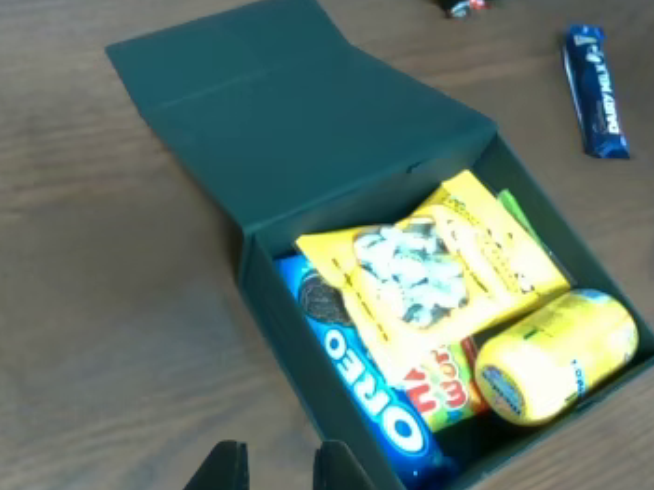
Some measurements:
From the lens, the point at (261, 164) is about 40.7 cm away.
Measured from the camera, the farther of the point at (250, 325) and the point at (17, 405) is the point at (250, 325).
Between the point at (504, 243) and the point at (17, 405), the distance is 33.9 cm.
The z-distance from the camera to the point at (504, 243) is 43.4 cm.
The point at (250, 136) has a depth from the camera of 43.5 cm.
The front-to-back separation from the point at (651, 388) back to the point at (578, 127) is 10.2 cm.
